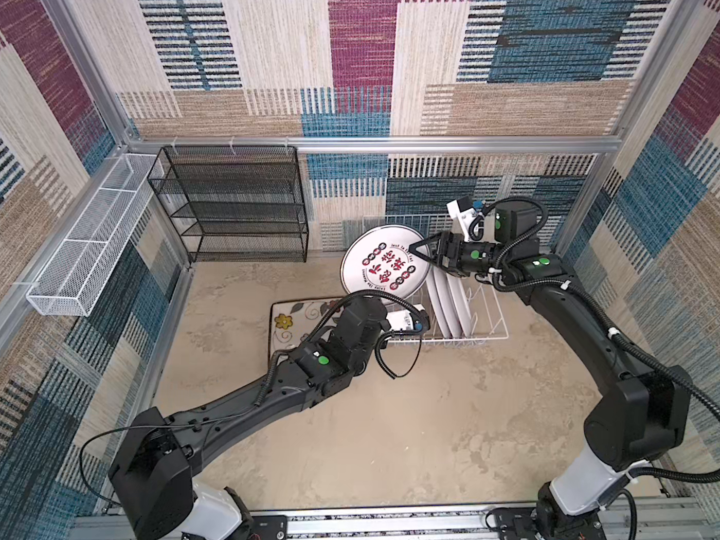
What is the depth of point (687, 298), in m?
0.786
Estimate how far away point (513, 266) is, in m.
0.629
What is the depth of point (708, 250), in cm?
73.2
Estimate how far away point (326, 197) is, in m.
1.117
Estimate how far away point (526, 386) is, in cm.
94.6
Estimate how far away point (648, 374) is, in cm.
46.7
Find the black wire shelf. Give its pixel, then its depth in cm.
(234, 203), 112.1 cm
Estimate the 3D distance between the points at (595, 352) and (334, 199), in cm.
80.1
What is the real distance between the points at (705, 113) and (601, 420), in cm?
64.9
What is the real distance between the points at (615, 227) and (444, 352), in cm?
54.4
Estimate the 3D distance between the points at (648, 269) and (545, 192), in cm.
34.6
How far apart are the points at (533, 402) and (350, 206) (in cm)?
70.6
